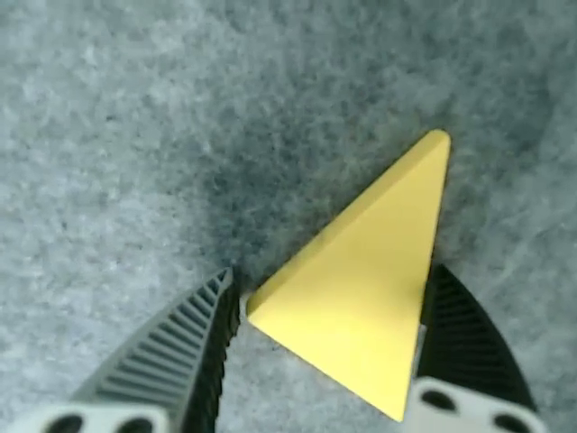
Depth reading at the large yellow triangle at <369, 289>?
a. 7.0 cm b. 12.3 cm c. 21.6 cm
b
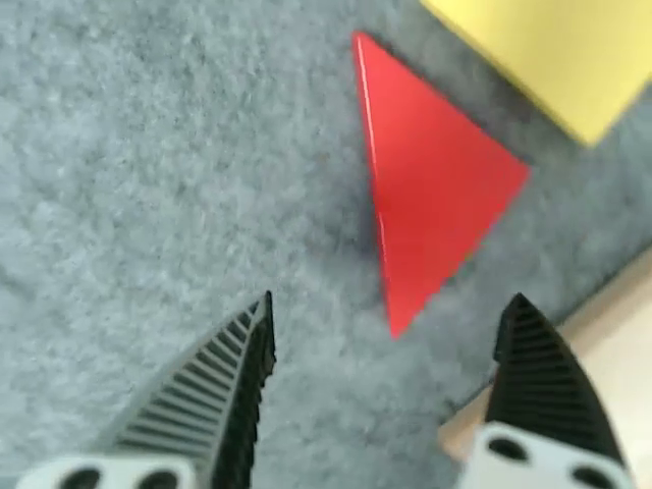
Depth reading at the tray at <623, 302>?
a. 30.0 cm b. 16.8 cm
b
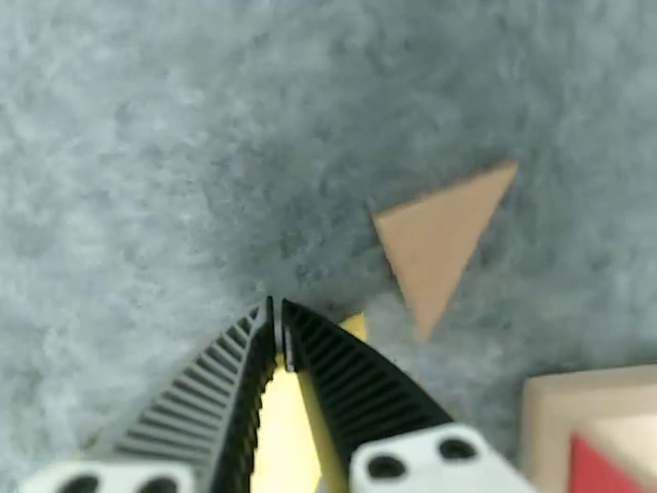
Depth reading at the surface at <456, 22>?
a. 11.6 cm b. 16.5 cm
a
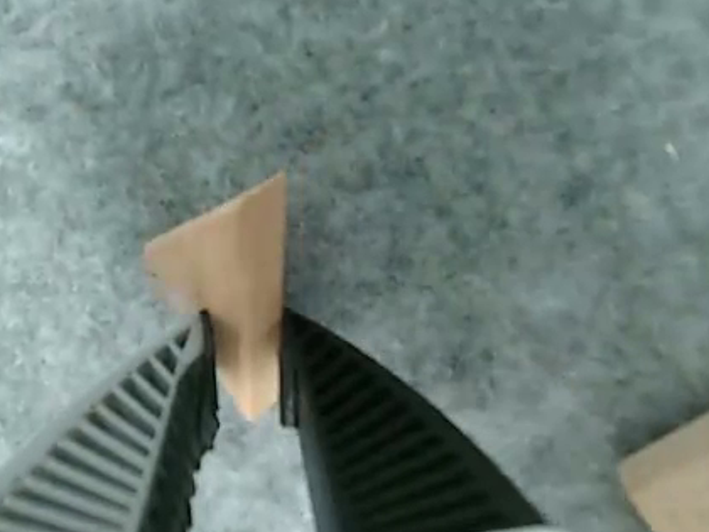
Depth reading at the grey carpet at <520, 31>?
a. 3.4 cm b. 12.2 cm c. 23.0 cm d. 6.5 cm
b
